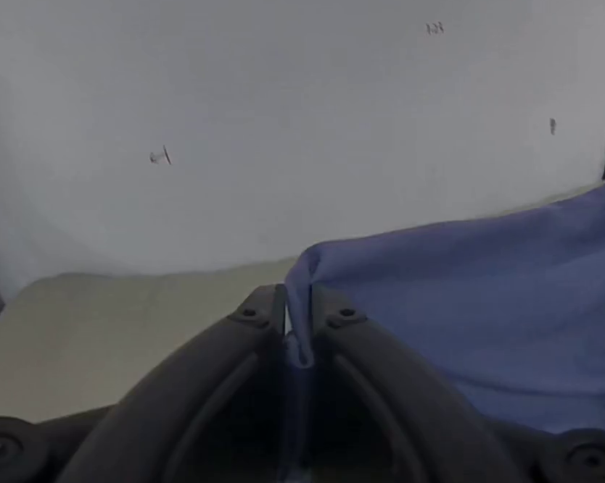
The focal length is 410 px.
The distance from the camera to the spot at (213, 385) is 8 centimeters.
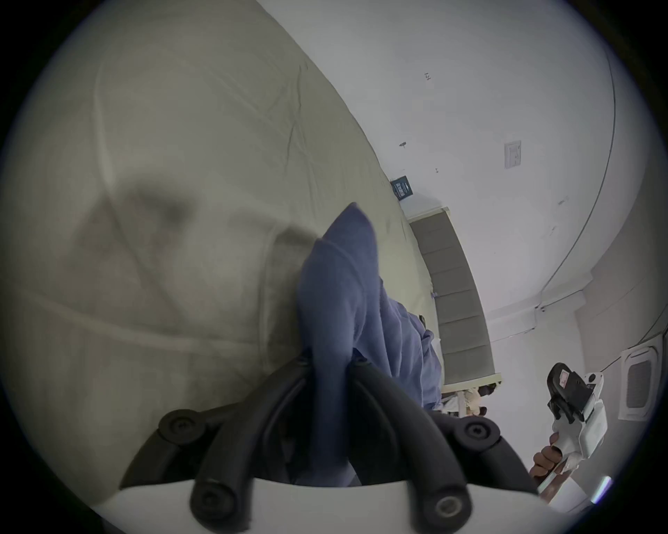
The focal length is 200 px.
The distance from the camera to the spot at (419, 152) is 100 centimeters.
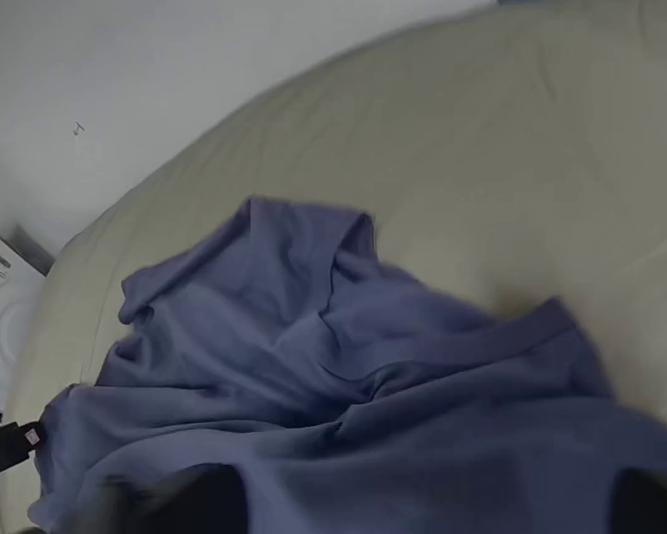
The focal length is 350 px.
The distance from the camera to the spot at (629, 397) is 11 centimeters.
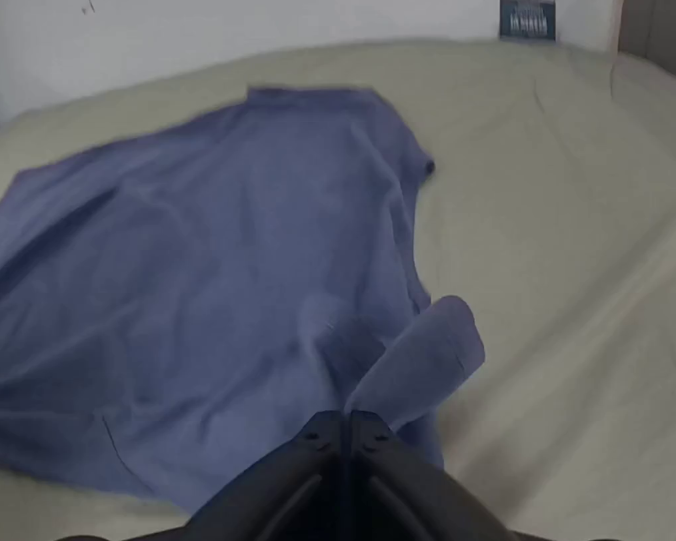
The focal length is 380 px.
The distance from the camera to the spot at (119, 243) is 33 centimeters.
